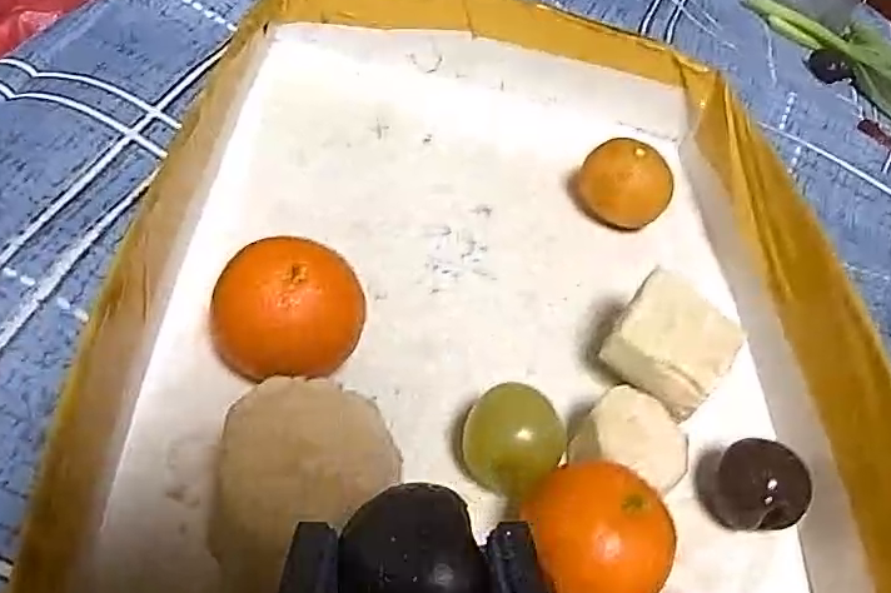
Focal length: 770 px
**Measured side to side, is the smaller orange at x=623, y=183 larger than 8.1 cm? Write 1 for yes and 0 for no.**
0

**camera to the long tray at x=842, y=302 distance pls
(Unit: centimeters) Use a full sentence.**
The camera is separated from the long tray at x=842, y=302 by 20.4 cm.

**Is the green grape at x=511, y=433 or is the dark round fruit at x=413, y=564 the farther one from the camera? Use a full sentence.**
In terms of distance to the camera, between the green grape at x=511, y=433 and the dark round fruit at x=413, y=564 the larger belongs to the green grape.

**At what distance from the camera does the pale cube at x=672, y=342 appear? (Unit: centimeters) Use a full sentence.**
The distance between the lens and the pale cube at x=672, y=342 is 19.5 cm.

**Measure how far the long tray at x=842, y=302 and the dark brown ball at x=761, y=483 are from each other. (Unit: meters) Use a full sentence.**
The 3D distance between the long tray at x=842, y=302 and the dark brown ball at x=761, y=483 comes to 0.066 m.

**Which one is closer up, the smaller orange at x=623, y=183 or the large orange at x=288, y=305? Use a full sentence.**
Of the smaller orange at x=623, y=183 and the large orange at x=288, y=305, the one in front from the camera's view is the large orange.

